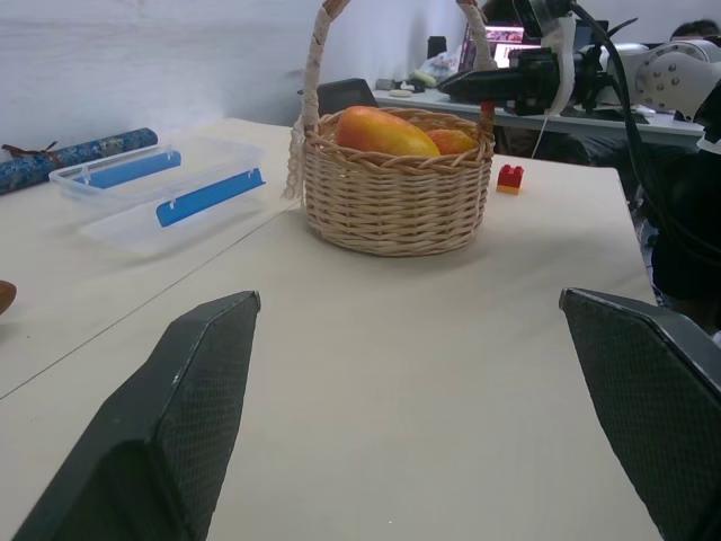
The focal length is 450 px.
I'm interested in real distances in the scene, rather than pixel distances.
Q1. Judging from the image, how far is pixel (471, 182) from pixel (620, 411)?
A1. roughly 34.3 cm

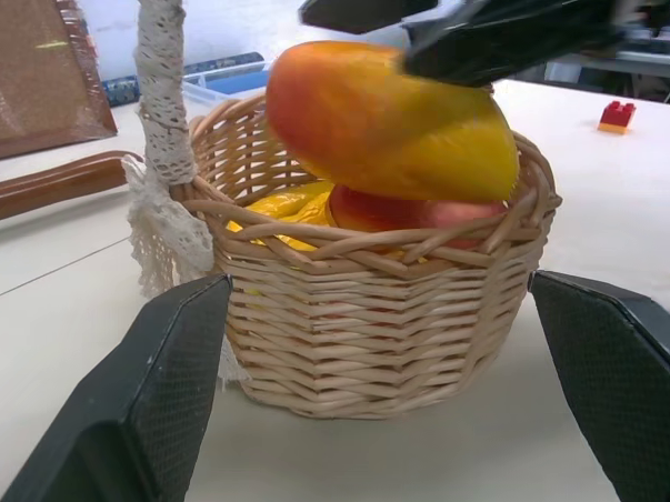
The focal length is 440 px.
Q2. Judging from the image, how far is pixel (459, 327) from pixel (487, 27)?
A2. roughly 10.6 cm

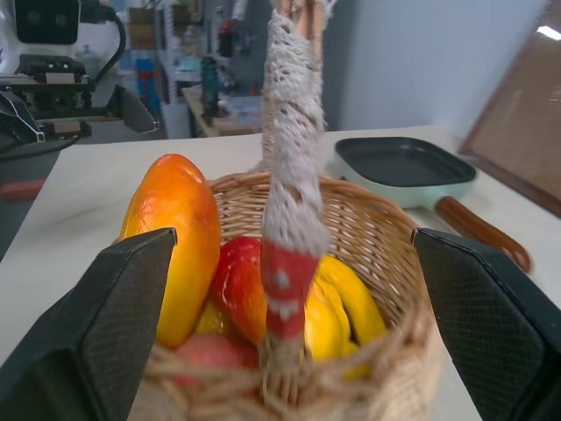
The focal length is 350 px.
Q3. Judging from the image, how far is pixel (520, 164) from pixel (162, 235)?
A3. roughly 68.0 cm

